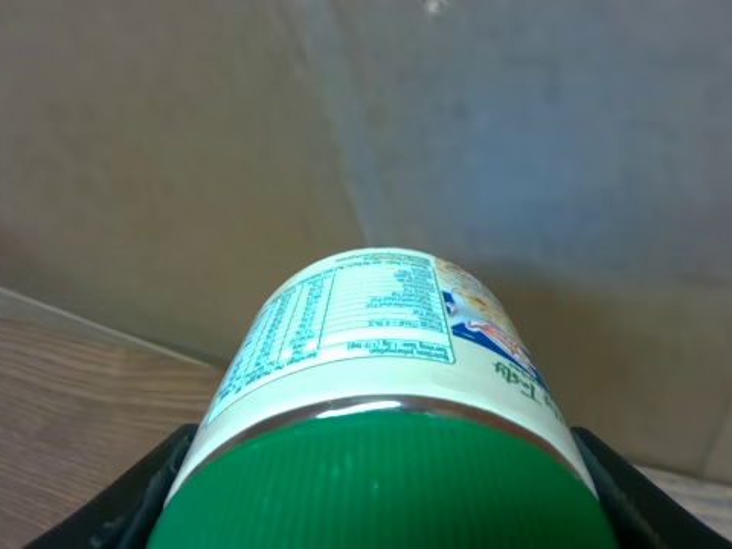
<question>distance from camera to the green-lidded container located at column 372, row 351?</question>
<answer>7.4 cm</answer>
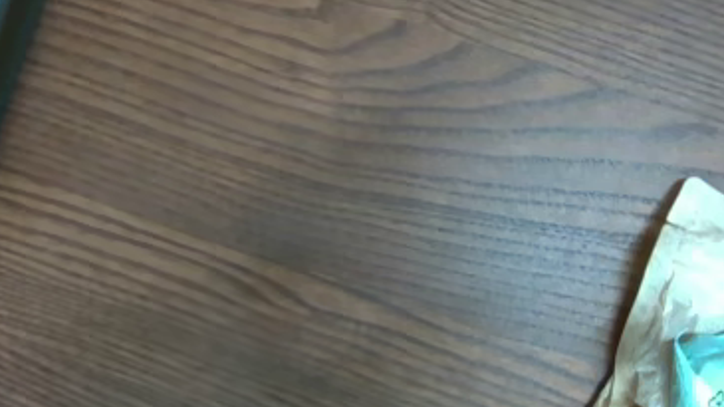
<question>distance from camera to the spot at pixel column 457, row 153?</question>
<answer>29.0 cm</answer>
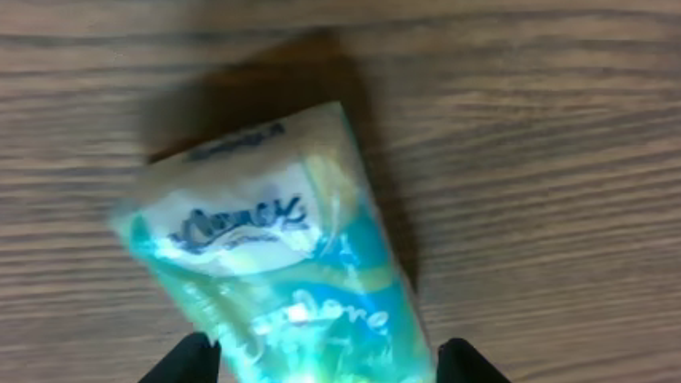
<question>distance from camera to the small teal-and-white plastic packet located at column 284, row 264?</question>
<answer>11.0 cm</answer>
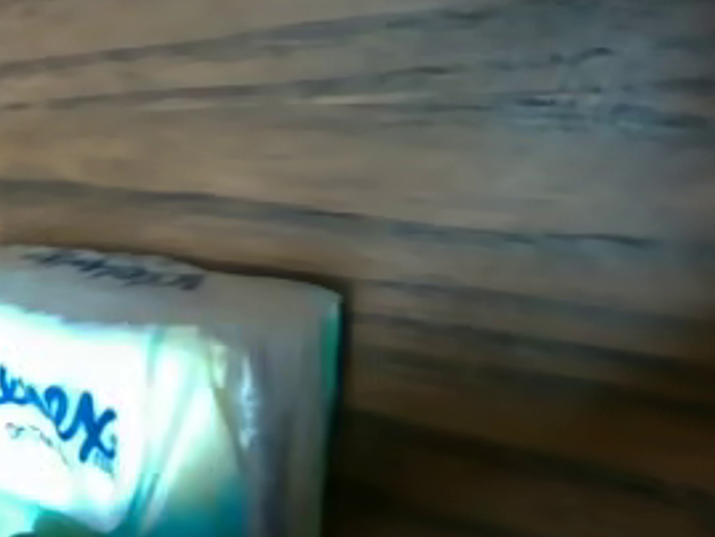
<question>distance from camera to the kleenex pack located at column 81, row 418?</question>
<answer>8.5 cm</answer>
